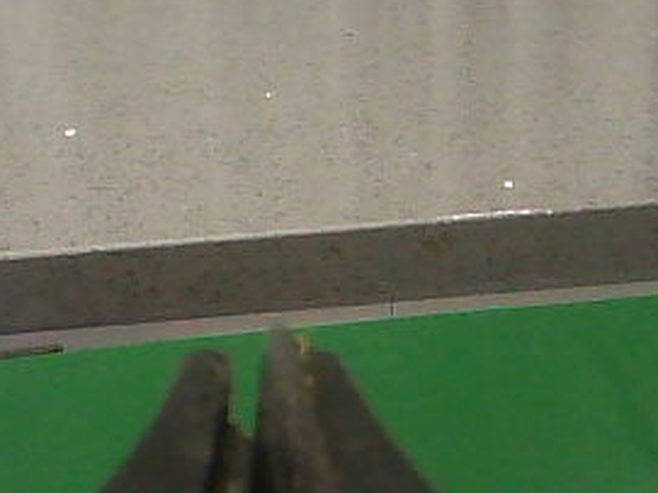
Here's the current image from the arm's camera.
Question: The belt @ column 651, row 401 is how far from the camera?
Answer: 477 mm.

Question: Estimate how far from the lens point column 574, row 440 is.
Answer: 458 mm.

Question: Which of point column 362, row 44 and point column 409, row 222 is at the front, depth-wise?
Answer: Point column 409, row 222.

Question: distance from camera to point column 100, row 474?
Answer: 450 mm.

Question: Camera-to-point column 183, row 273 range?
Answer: 570 mm.

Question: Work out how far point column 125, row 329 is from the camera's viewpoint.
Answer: 579 mm.

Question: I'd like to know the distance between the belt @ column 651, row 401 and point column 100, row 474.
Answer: 214 mm.

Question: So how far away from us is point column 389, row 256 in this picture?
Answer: 578 mm.

